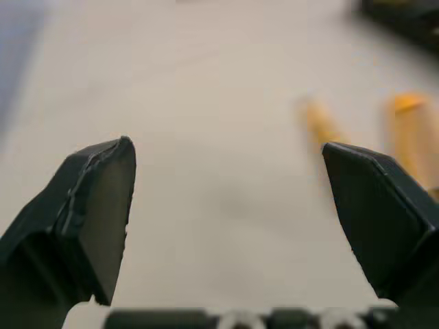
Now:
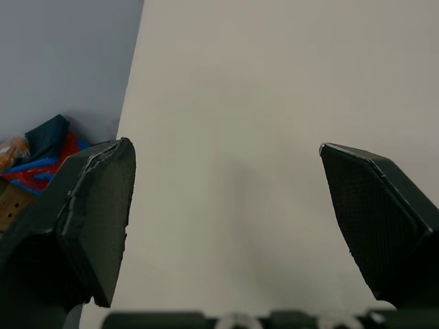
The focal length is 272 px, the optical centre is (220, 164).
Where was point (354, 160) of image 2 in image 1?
on the gripper
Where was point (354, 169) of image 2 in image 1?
on the gripper
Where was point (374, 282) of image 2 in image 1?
on the gripper
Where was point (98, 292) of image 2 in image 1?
on the gripper
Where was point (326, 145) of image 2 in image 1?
on the gripper
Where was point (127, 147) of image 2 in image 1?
on the gripper
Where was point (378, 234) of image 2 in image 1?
on the gripper
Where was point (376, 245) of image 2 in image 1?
on the gripper
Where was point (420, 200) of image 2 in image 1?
on the gripper
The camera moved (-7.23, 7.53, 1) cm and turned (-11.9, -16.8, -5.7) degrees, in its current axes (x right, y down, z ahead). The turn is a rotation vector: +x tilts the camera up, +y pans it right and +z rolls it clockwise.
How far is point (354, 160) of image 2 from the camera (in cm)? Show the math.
Match in image 1: it moves with the camera, so can't triangulate
Estimated depth ≈ 7.7 cm
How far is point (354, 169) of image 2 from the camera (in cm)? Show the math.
Match in image 1: it moves with the camera, so can't triangulate
Estimated depth ≈ 7.7 cm
